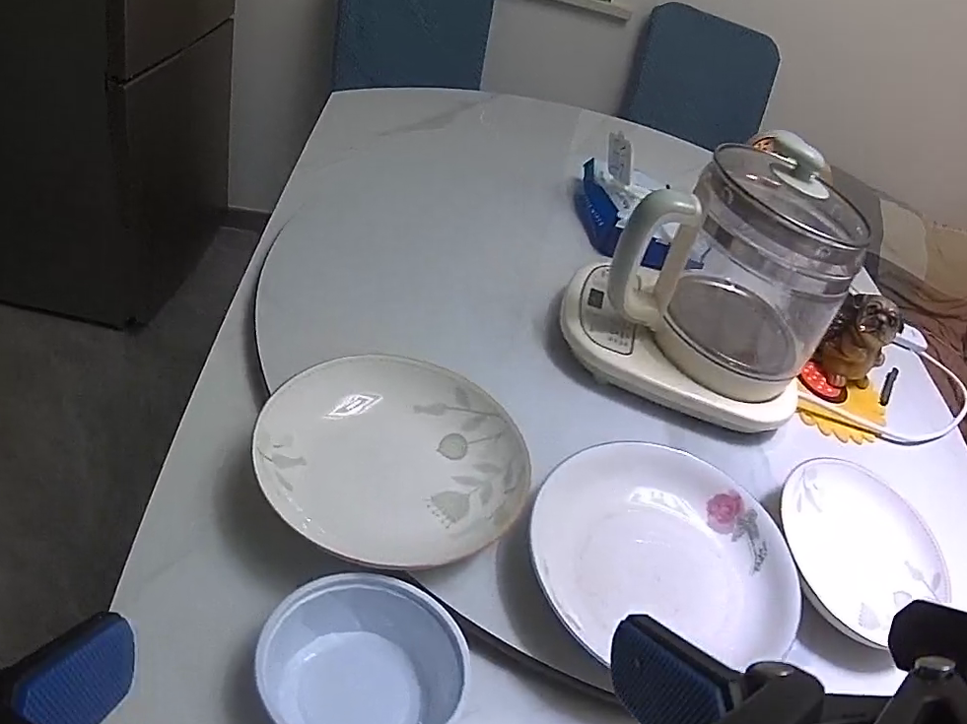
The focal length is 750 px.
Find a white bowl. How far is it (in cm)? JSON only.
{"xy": [362, 664], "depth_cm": 46.3}
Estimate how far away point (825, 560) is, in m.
0.53
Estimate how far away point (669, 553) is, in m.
0.49
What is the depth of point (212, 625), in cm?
46.7
